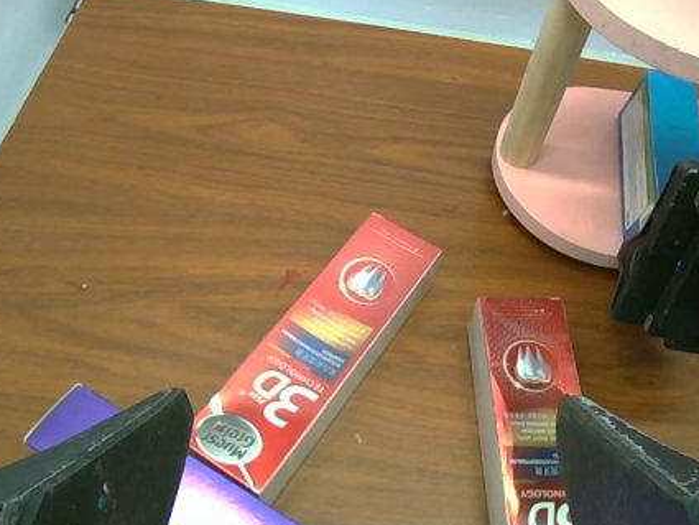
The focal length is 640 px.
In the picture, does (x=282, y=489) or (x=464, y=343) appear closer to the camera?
(x=282, y=489)

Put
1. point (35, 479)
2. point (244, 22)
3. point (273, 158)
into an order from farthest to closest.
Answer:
1. point (244, 22)
2. point (273, 158)
3. point (35, 479)

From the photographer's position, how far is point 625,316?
14.02 inches

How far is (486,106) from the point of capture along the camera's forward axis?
1.856 feet

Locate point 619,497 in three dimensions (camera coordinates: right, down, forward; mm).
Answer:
(45, 39, 101)

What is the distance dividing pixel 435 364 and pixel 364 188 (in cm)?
15.7

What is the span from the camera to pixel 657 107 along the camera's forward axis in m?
0.461

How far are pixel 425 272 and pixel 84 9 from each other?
16.39 inches

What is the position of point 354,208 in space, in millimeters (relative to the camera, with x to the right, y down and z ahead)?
(5, -41, 493)

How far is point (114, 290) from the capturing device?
1.458 feet

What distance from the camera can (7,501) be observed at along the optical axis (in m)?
0.086

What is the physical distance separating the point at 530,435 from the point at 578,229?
172 millimetres

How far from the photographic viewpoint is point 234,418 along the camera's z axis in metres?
0.355

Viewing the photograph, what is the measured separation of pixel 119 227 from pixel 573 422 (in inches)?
16.01

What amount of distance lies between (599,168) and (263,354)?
0.298m

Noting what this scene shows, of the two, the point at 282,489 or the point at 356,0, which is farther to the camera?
the point at 356,0

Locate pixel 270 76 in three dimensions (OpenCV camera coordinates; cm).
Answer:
(-6.7, -16.0, 57.3)

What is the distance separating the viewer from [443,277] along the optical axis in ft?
1.514

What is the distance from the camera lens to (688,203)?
1.003 feet

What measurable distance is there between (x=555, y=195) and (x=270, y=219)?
213mm

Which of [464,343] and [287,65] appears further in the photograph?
[287,65]

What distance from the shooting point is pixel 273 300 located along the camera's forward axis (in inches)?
17.51

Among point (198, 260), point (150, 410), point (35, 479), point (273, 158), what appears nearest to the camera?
point (35, 479)
